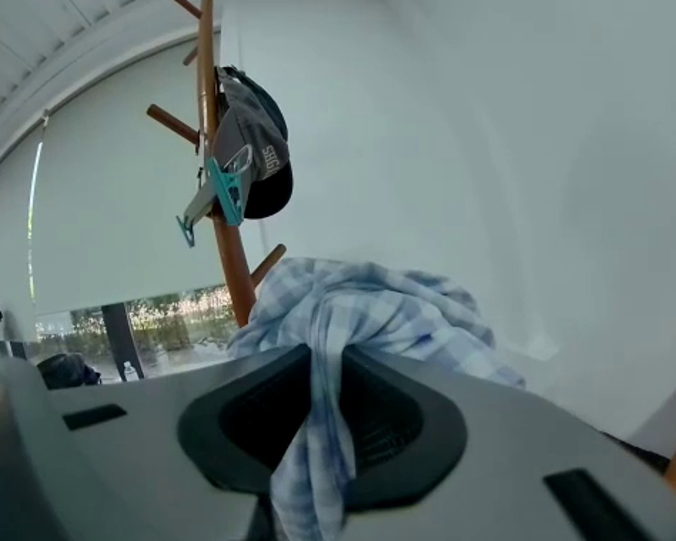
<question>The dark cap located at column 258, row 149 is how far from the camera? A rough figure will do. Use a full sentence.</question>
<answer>Relative to the camera, the dark cap located at column 258, row 149 sits at a depth of 259 mm.</answer>
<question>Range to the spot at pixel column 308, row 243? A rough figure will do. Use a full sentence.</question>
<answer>The z-distance from the camera to the spot at pixel column 308, row 243 is 719 mm.</answer>
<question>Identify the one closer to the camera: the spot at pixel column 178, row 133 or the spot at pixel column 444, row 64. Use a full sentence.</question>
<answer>Weighing the spot at pixel column 178, row 133 against the spot at pixel column 444, row 64 for camera distance, the nearer is the spot at pixel column 178, row 133.</answer>
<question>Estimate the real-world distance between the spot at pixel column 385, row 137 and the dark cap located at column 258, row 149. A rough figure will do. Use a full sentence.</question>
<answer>The vector from the spot at pixel column 385, row 137 to the dark cap located at column 258, row 149 has a length of 672 mm.</answer>
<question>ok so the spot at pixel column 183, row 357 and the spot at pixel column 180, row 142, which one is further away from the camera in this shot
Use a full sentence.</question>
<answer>Of the pair the spot at pixel column 183, row 357 and the spot at pixel column 180, row 142, the one farther out is the spot at pixel column 183, row 357.</answer>
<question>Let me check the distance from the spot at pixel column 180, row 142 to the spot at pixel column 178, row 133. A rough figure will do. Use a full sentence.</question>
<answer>The straight-line distance between the spot at pixel column 180, row 142 and the spot at pixel column 178, row 133 is 927 mm.</answer>
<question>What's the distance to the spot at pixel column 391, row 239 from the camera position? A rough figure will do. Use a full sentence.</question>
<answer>The distance between the camera and the spot at pixel column 391, row 239 comes out to 756 mm.</answer>
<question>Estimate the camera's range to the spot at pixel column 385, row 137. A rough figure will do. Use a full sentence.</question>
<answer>The estimated depth of the spot at pixel column 385, row 137 from the camera is 745 mm.</answer>
